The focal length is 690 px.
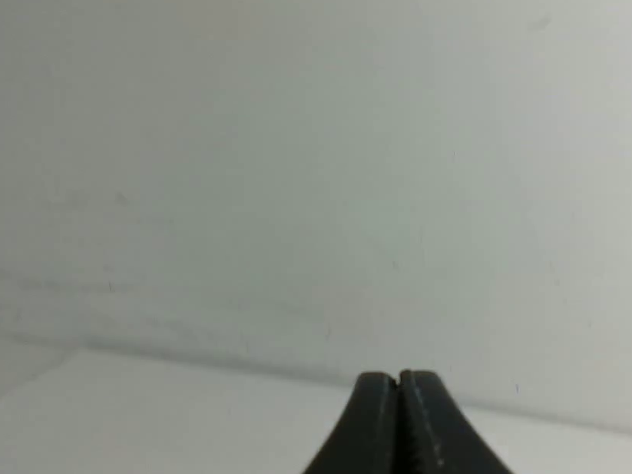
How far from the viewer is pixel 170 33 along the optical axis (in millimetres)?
627

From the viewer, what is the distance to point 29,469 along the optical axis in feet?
1.844

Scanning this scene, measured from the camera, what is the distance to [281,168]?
64.3cm

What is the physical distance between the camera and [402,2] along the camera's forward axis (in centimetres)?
57.2

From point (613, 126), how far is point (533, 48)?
0.305 feet

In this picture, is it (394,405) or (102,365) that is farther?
(102,365)

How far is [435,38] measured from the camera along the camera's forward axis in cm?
57.5

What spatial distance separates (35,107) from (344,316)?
35.0 centimetres

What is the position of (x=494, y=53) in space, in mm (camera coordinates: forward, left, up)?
(567, -147, 152)

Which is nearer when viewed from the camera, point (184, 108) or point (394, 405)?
point (394, 405)

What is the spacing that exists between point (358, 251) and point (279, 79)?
0.563ft

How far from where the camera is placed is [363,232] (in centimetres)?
64.5

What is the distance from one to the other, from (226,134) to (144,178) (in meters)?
0.095

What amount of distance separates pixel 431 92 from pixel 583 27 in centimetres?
13.1

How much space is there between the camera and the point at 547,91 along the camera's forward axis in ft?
1.855

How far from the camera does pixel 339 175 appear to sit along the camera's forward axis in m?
0.632

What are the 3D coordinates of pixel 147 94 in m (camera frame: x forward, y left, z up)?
(0.650, 0.151, 0.130)

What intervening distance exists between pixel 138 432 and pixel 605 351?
1.391 feet

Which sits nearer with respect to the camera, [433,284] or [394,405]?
[394,405]

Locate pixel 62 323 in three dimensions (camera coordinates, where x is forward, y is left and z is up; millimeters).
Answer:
(759, 264, -90)

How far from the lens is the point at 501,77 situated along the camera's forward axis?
57.2cm
